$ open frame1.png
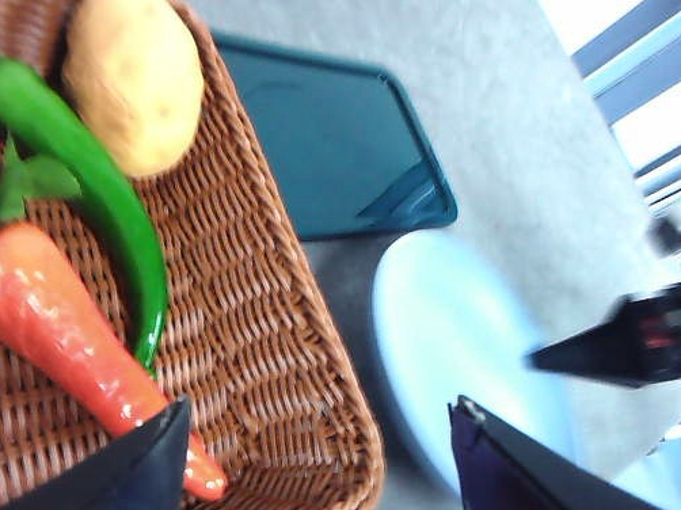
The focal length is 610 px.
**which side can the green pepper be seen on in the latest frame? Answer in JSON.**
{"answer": "left"}

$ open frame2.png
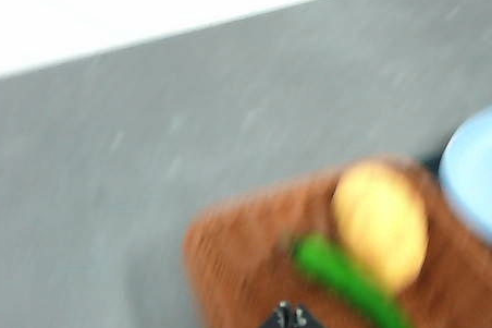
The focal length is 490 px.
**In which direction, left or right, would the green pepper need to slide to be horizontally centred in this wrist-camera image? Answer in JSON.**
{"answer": "left"}

